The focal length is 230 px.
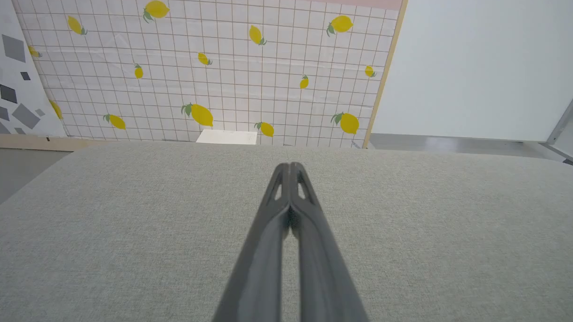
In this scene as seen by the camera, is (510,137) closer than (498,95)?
No

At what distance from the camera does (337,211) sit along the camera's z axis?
29.6 centimetres

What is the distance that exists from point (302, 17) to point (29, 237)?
32.15 inches

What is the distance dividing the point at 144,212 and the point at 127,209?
0.083 ft

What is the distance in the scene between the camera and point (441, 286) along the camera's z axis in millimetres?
221

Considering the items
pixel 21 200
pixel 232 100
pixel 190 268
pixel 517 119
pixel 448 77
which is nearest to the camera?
pixel 190 268

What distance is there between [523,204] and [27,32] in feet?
4.48

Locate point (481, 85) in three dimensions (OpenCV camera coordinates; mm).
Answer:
(912, -353, 1063)

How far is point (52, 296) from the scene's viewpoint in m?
0.19

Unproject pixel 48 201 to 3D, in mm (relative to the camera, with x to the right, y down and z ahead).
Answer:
(-315, 55, 284)

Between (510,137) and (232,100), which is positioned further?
(510,137)

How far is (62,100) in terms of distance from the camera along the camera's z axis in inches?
32.62

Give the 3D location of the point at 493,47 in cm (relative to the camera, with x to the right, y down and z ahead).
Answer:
(89.8, -49.3, 97.0)

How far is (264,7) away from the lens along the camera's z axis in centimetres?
70.8

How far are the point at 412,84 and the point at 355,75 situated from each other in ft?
1.25

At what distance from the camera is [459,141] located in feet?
4.05

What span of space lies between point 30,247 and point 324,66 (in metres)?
0.84

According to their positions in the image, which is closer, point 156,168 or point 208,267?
point 208,267

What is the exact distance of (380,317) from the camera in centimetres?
19.5

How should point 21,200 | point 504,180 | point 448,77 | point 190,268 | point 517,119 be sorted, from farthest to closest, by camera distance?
point 517,119, point 448,77, point 504,180, point 21,200, point 190,268

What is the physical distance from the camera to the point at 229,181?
329mm

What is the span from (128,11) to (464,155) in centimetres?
100.6

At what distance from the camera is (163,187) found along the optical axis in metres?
0.31
